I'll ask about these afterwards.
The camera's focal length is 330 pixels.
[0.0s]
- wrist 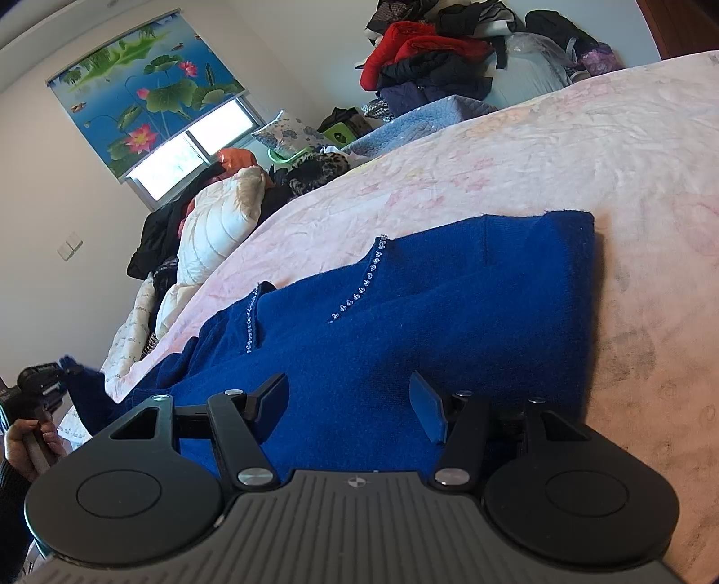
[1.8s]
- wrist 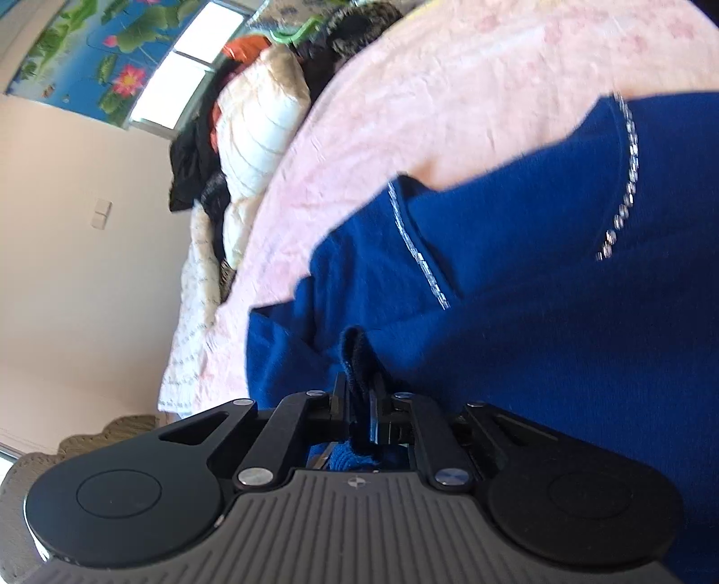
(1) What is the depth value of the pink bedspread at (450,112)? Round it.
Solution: Around 23 cm.
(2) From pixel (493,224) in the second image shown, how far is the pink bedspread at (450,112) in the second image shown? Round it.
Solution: Around 13 cm.
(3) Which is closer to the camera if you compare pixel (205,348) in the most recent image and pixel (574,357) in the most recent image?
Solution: Pixel (574,357) in the most recent image.
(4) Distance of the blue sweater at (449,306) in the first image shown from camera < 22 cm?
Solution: Yes.
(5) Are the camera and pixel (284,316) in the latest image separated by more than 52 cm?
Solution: No.
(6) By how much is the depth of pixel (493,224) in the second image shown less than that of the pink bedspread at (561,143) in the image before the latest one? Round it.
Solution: 6 cm.
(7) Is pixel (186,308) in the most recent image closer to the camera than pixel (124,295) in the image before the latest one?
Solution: Yes.
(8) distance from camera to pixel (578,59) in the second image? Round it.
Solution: Around 13 cm.
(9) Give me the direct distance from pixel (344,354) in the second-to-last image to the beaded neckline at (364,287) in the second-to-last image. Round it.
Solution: Around 6 cm.
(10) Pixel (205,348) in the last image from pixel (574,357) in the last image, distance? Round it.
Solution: Around 71 cm.
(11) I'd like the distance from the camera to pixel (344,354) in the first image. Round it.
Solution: Around 19 cm.
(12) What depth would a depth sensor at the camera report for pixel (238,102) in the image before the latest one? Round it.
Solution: Around 215 cm.
